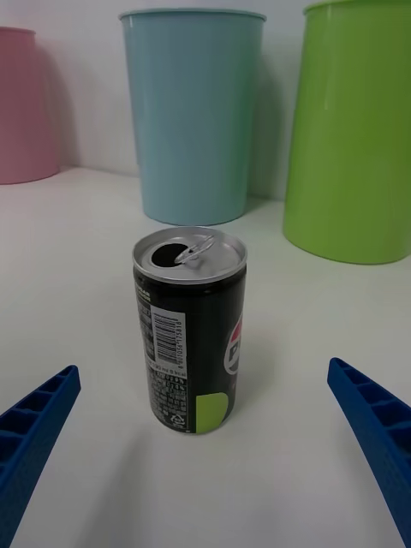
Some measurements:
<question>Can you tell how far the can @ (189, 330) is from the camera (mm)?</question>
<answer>143 millimetres</answer>
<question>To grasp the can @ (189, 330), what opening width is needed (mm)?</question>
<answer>48 millimetres</answer>
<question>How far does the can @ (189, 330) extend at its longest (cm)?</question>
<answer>11.1 centimetres</answer>
